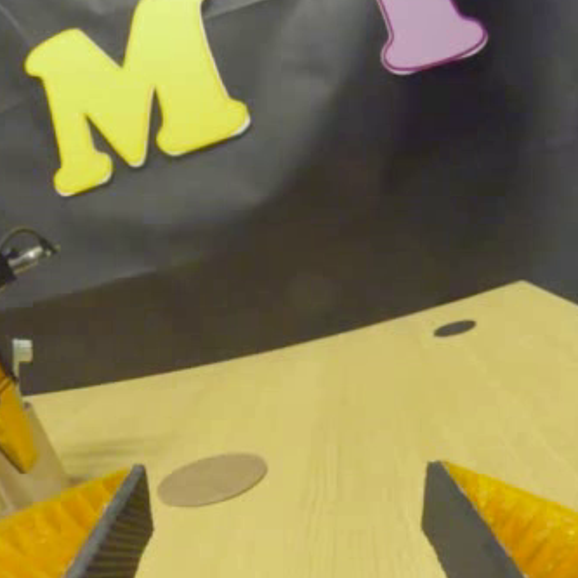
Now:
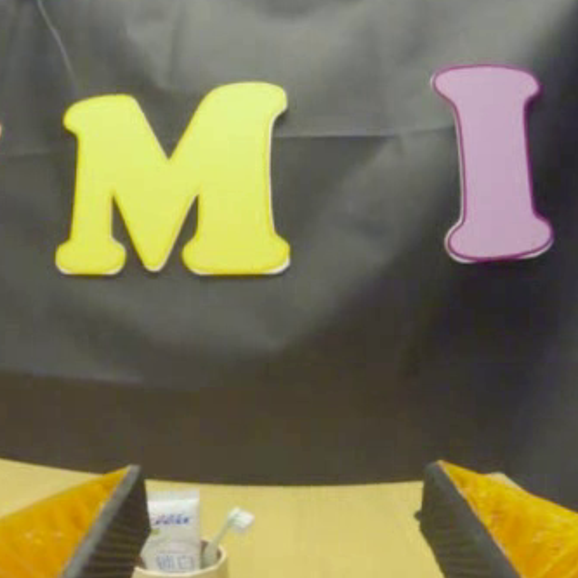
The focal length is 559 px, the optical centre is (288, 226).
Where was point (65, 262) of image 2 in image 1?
[63, 186]
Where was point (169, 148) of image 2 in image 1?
[119, 59]
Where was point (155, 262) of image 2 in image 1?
[137, 158]
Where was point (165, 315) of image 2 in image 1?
[159, 200]
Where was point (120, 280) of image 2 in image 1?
[113, 184]
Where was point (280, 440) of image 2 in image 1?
[298, 287]
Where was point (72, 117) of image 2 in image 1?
[31, 64]
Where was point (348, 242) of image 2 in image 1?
[296, 85]
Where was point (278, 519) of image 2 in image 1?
[310, 358]
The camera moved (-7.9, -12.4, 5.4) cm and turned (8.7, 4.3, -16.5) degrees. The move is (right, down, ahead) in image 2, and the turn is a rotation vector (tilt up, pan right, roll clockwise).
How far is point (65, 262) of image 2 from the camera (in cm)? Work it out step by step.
In image 1: (63, 186)
Lens distortion: too large to triangulate
Depth by eye ~ 80.3 cm
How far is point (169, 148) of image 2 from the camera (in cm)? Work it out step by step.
In image 1: (119, 59)
Lens distortion: too large to triangulate
Depth by eye ~ 82.7 cm
